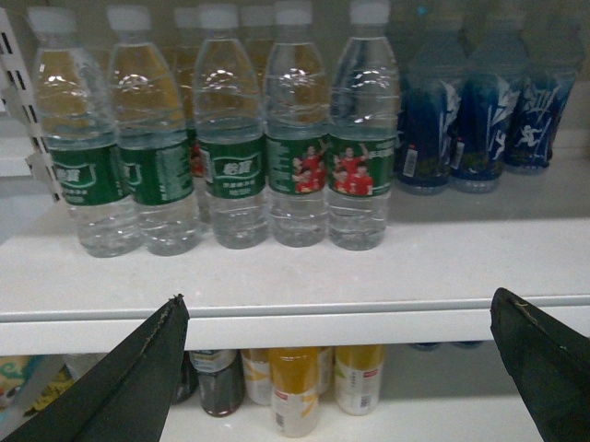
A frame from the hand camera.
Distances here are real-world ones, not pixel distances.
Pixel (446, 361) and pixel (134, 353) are 25 in apart.
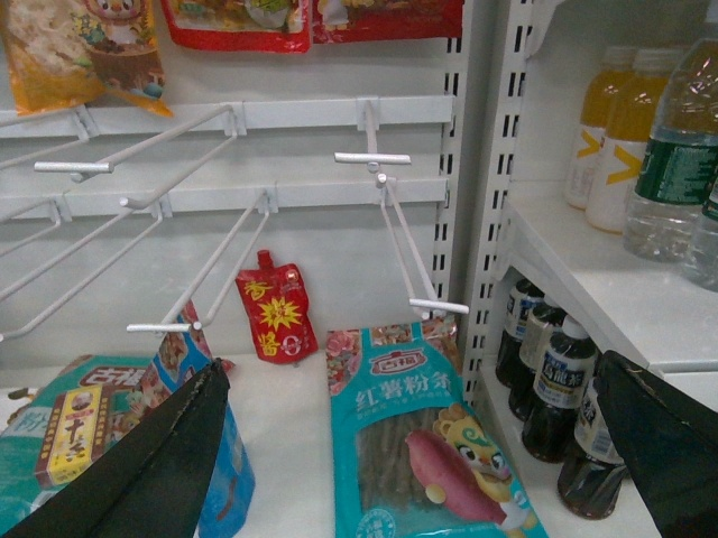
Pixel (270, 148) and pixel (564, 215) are 14 in apart.
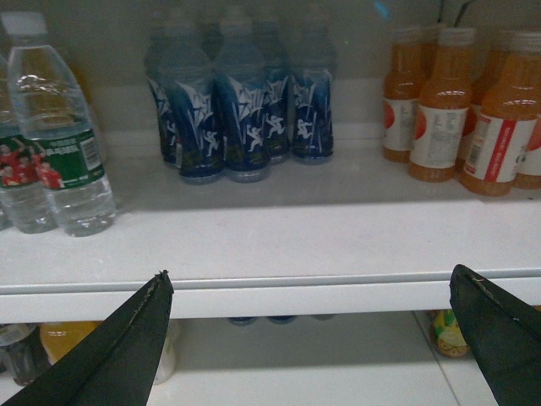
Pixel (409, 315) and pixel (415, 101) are 16 in apart.
